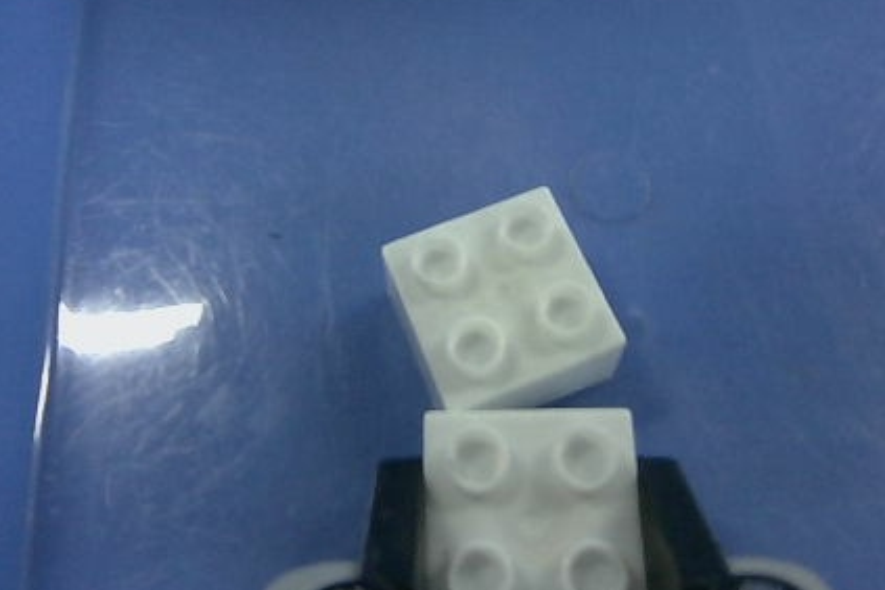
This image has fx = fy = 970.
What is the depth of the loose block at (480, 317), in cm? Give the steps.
Physical size ≈ 3.2 cm
Opposite edges: (415, 344), (592, 272)
Size in the image = √((592 − 415)² + (344 − 272)²) = 191 px
Depth = focal length × physical size ÷ size in the image = 970 × 3.2 ÷ 191 = 16.3 cm
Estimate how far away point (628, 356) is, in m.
0.179
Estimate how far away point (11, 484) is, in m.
0.167
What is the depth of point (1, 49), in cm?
19.5
